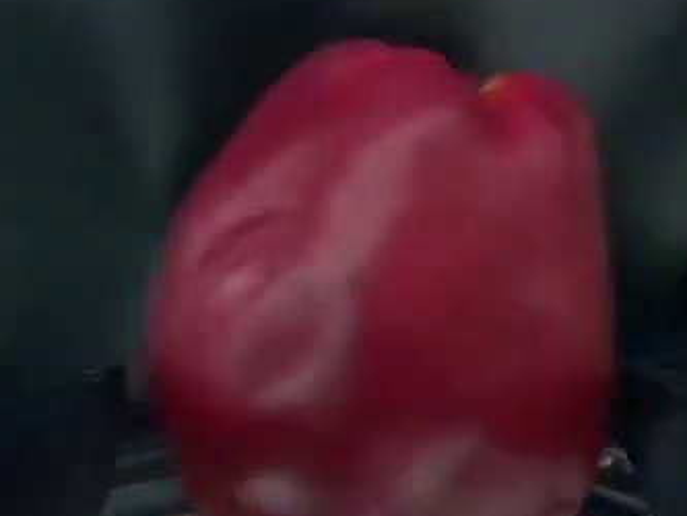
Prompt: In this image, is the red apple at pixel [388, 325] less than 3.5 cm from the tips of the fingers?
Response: yes

